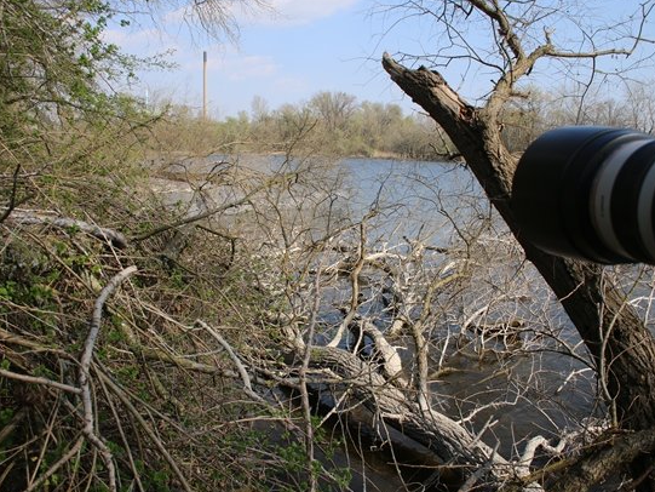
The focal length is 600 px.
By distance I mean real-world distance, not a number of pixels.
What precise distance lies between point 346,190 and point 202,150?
2.05 m

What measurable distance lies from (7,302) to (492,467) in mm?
3313

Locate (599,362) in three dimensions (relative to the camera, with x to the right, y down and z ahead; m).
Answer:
(1.73, 0.74, 3.79)

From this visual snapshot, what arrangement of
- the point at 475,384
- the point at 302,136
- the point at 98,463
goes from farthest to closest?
the point at 475,384, the point at 302,136, the point at 98,463

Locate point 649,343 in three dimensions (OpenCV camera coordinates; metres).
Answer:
(2.06, 0.62, 3.81)

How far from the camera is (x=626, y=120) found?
487 centimetres

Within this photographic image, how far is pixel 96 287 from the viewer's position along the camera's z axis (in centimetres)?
302

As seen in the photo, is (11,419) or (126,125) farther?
(126,125)

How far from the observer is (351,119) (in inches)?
487

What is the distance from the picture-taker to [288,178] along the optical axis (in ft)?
15.7

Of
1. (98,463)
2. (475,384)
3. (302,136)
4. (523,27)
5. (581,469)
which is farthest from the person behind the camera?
(475,384)

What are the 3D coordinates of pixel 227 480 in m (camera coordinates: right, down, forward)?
(-0.51, 1.19, 3.04)

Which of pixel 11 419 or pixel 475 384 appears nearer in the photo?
pixel 11 419

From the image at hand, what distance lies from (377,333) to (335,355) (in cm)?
116

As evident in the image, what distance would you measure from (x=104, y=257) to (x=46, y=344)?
75 centimetres

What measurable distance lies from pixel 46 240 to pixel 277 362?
63.6 inches

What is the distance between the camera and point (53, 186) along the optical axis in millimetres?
3216

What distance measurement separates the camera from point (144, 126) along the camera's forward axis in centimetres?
505

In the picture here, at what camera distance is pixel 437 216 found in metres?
8.76

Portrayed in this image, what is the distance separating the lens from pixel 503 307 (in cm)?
840

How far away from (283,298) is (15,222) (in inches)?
82.8

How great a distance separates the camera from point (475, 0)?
4358 mm

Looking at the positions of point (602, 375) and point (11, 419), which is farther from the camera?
point (602, 375)
